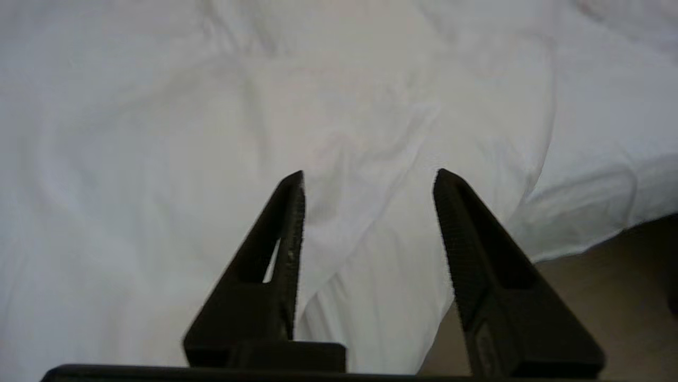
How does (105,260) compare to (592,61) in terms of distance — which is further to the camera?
(592,61)

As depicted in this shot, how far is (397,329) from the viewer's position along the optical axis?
403 mm

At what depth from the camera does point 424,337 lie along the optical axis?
423mm

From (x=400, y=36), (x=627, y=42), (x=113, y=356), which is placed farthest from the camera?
(x=627, y=42)

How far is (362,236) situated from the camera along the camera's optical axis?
0.395 m

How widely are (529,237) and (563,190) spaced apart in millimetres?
93

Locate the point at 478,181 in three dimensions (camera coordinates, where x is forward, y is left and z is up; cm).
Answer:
(44.5, -18.0, 1.7)

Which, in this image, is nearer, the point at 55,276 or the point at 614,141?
the point at 55,276

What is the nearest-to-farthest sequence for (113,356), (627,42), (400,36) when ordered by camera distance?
1. (113,356)
2. (400,36)
3. (627,42)

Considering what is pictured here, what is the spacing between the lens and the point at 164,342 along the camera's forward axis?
1.127ft

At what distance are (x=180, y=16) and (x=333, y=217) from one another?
509mm

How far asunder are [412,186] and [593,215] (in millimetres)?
428

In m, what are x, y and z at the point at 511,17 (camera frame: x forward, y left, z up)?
(0.609, -0.308, 0.317)

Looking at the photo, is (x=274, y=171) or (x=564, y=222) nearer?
(x=274, y=171)

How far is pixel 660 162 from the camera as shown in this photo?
592 millimetres

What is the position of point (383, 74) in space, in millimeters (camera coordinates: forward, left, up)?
(510, -65, 180)

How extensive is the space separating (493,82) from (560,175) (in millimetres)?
178

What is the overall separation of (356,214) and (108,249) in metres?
0.259

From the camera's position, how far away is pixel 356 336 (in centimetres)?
39.0

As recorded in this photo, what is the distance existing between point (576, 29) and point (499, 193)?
0.642 meters

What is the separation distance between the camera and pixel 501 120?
49.3 cm

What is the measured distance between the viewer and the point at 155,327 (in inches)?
13.56

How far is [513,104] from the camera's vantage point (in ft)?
1.685
